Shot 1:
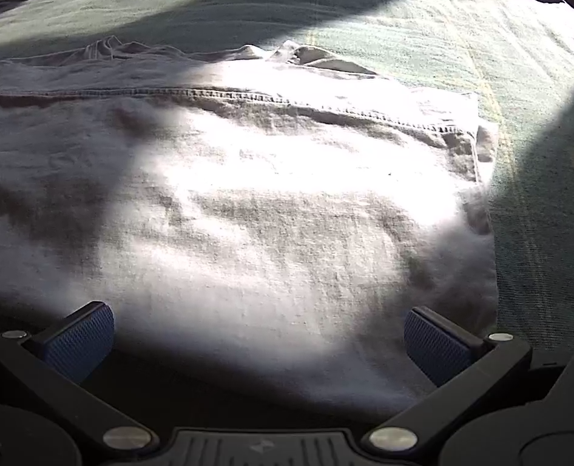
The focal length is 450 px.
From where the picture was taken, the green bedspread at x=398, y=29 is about 17.0 inches away.
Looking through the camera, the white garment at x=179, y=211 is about 8.8 inches away.
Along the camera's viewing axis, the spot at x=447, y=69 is 14.3 inches out.
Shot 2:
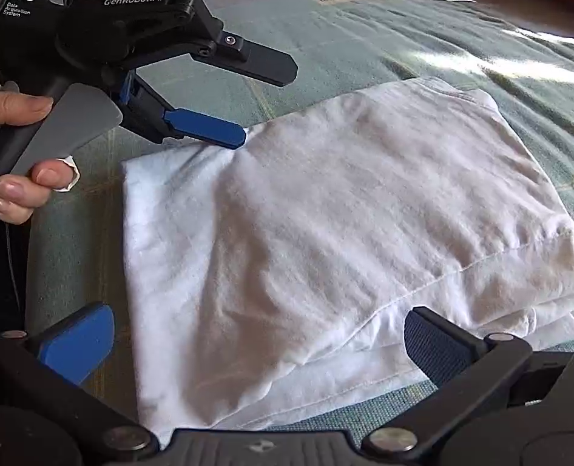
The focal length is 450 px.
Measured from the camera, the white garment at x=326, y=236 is 9.4 inches away.
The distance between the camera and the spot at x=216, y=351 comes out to 7.7 inches.
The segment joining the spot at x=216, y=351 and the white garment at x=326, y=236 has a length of 3.3 inches.
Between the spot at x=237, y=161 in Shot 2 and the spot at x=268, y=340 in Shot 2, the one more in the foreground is the spot at x=268, y=340 in Shot 2.
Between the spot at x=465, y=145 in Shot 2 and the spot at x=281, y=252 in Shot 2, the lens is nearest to the spot at x=281, y=252 in Shot 2.
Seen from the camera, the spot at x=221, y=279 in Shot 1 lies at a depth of 8.0 inches.
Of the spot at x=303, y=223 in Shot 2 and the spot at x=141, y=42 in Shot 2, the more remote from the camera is the spot at x=303, y=223 in Shot 2.
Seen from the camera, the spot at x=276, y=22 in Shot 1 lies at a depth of 16.7 inches.
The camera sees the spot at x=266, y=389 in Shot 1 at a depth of 6.7 inches.
